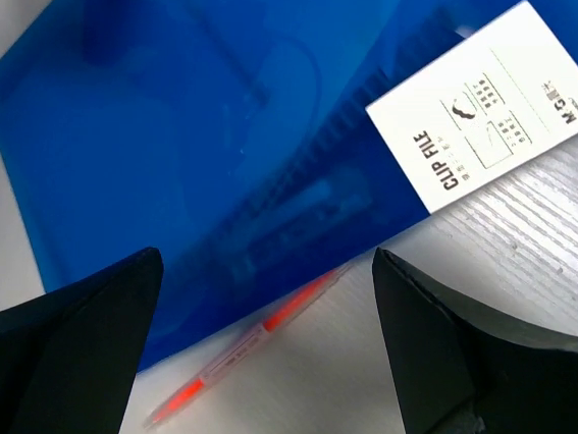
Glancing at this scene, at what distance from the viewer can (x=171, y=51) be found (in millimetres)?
229

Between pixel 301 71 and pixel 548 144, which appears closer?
pixel 548 144

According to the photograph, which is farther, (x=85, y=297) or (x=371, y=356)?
(x=371, y=356)

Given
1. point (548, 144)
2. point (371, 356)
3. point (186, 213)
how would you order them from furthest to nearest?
point (186, 213) → point (371, 356) → point (548, 144)

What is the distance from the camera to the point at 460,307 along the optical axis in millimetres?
93

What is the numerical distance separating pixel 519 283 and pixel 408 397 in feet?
0.276

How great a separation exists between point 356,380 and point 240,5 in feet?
0.659

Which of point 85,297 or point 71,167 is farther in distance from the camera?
point 71,167

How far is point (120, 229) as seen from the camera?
0.240 meters

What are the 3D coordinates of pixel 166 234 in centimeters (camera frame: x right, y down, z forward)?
(-7.0, 1.0, 22.7)

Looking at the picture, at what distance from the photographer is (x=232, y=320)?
0.690 ft

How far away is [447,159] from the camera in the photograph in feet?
0.522

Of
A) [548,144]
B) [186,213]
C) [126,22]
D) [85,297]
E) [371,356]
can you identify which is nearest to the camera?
[85,297]

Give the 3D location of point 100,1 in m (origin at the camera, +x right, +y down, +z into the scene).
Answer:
(-0.123, -0.140, 0.254)

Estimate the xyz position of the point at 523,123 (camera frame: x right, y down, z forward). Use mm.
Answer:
(88, -35, 149)

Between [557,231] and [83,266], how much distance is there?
257 mm

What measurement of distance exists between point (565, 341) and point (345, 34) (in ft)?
0.529

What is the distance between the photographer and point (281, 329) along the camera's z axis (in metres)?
0.203

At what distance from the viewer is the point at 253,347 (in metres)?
0.208

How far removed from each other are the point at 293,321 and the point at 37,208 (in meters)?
0.196

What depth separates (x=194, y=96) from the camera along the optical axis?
0.730 feet

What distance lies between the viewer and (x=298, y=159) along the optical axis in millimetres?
196

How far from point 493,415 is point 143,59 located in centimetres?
24.6
